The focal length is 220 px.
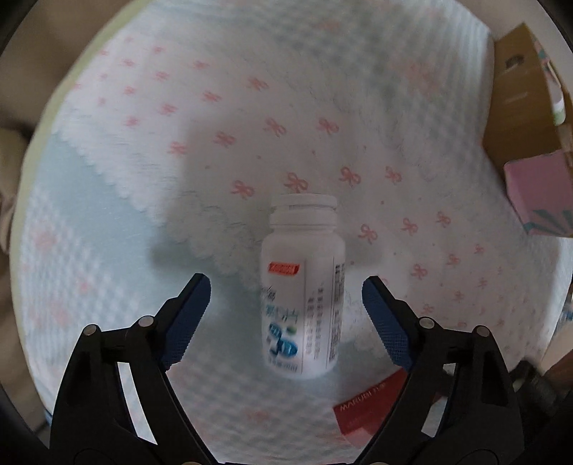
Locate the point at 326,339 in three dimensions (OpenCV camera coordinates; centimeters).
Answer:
(2.0, 6.1, 10.1)

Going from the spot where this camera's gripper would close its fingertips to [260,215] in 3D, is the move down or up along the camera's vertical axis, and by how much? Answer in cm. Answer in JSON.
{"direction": "up", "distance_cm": 3.8}

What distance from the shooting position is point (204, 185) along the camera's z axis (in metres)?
0.135

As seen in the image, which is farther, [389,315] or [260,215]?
[260,215]

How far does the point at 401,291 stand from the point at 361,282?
0.036 meters

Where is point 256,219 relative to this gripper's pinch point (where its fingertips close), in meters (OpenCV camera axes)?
(-0.019, -0.036, 0.007)

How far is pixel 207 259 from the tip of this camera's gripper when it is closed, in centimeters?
5.3

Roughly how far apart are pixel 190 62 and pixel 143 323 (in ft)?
0.594

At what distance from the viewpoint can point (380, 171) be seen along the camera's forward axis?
13.8cm

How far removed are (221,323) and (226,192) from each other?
3.57 inches

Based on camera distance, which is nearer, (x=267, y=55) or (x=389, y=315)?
(x=389, y=315)

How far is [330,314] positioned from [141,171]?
6.12 inches

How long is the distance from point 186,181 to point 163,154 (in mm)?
28

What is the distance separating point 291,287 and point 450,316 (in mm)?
158

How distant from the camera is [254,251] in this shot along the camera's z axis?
138 mm

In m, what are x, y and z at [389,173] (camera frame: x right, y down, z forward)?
(0.070, -0.033, 0.138)

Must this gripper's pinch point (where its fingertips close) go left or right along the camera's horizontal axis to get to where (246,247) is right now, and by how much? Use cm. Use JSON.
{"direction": "left", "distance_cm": 2.5}

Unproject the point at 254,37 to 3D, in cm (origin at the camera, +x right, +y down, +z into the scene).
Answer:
(-2.6, -15.0, 13.1)

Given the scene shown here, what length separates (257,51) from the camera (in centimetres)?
13.2

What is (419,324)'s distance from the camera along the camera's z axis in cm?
6.6

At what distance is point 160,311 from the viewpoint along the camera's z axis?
7.4 cm

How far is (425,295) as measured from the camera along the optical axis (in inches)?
5.59

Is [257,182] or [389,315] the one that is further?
[257,182]

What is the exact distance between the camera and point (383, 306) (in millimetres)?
85

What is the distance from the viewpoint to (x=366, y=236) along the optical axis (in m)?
0.139
